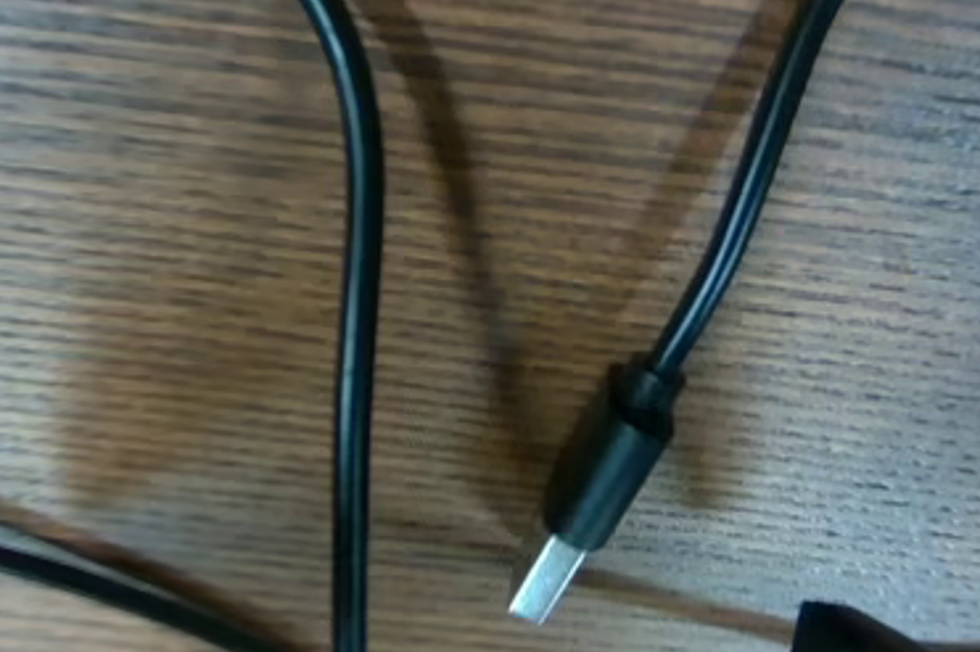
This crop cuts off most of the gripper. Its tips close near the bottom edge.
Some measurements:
How far must the end effector travel sideways and vertically to aim directly at the plug seen at (619, 442)?
Answer:
Shift it 24 millimeters right and 23 millimeters up.
How far in front of the tool tip does the plug seen at (619, 442) sit along the gripper's axis, ignoring sideways offset?
Answer:
Roughly 6 millimeters.
